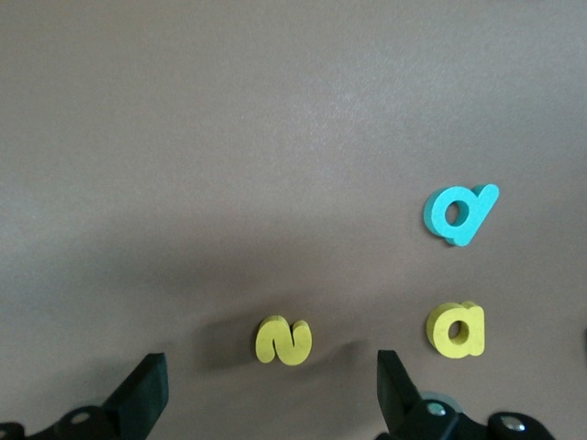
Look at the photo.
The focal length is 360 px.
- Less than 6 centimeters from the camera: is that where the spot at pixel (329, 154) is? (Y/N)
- N
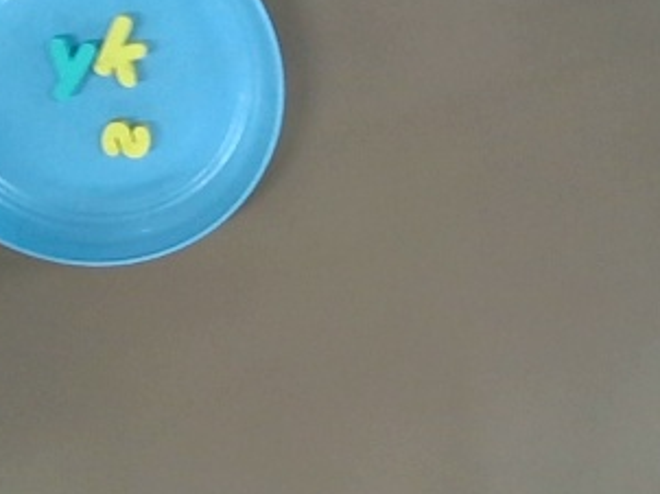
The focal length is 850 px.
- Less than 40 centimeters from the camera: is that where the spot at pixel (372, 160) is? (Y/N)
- N
